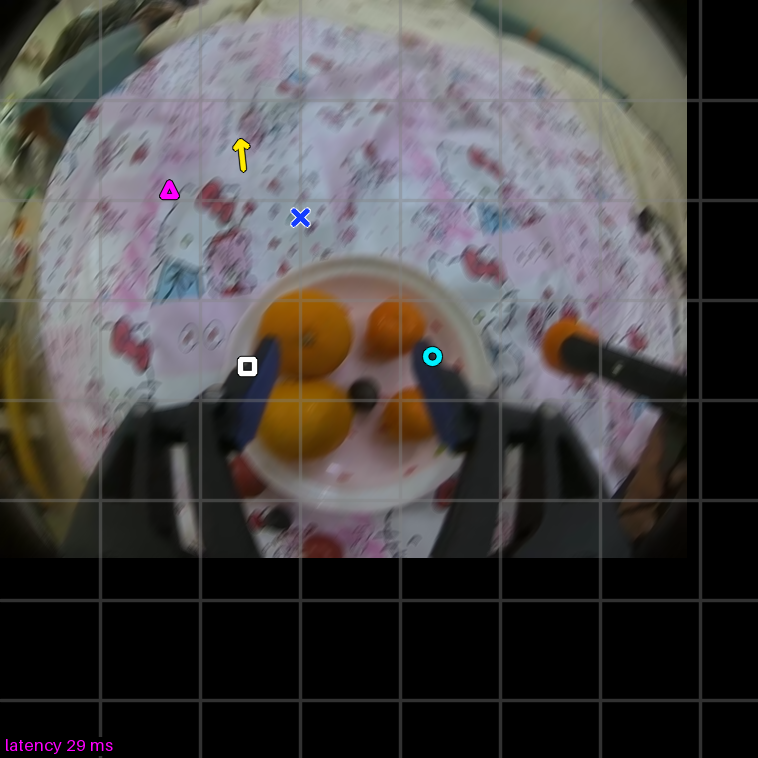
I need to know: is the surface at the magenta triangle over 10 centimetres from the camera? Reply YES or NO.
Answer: YES
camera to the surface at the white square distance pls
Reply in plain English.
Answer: 9.2 centimetres.
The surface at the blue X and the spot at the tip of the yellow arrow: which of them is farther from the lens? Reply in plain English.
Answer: The farther one is the spot at the tip of the yellow arrow.
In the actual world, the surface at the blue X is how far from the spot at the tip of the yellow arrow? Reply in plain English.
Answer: Roughly 15.5 centimetres.
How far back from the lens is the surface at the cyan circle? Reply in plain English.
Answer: Close to 10.2 centimetres.
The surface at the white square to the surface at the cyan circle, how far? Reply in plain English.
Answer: 7.4 centimetres
